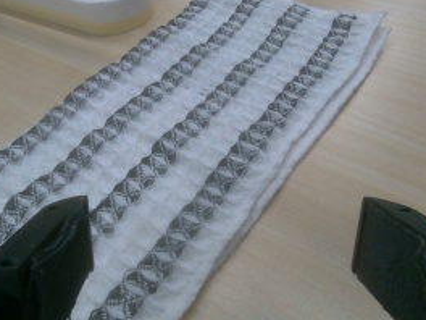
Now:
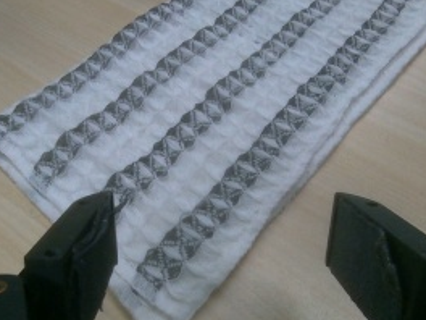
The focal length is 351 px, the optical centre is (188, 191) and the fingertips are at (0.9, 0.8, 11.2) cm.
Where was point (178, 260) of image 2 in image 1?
[122, 319]
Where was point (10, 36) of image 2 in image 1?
out of view
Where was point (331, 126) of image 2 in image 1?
[273, 170]
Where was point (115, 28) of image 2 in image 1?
[68, 89]
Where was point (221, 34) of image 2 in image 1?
[168, 89]
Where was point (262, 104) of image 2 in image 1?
[205, 153]
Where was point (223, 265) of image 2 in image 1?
out of view
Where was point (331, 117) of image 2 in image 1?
[272, 161]
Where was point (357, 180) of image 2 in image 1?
[301, 221]
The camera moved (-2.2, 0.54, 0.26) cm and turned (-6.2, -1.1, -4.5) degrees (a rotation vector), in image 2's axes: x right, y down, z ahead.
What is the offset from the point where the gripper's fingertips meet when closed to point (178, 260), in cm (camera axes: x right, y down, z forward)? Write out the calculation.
In image 1: (122, 319)
Lens distortion: small
With the camera's turn undone = (122, 319) rotated by (6.2, 1.1, 4.5) degrees = (123, 272)
Disparity in x = 123 − 178 = -55 px
Pixels from centre = 123 − 188 = -65 px
Depth = (focal length × move right − pixels from centre × move ahead) / disparity = (351 × (-2.2) − (-65) × 0.26) / (-55) = (-772.2 − (-16.9)) / (-55) = -755.3 / (-55) = 13.7 cm
Right of the camera = (x − centre x) × depth / focal length = (178 − 188) × 13.7 / 351 = -0.4 cm
Down from the camera = (y − centre y) × depth / focal length = (260 − 191) × 13.7 / 351 = 2.7 cm
Offset = (right, down, depth) − fingertips = (-0.4, 2.7, 13.7) − (0.9, 0.8, 11.2) = (-1.3, 1.9, 2.5) cm
Between the fingers? no
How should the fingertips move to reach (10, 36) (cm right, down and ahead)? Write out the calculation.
In image 1: out of view, so can't triangulate
Depth by eye ≈ 21.6 cm
Right of the camera ≈ -11.1 cm
Down from the camera ≈ -9.7 cm
Offset = (right, down, depth) − fingertips = (-11.1, -9.7, 21.6) − (0.9, 0.8, 11.2) = (-12.0, -10.5, 10.4) cm
Between the fingers? no
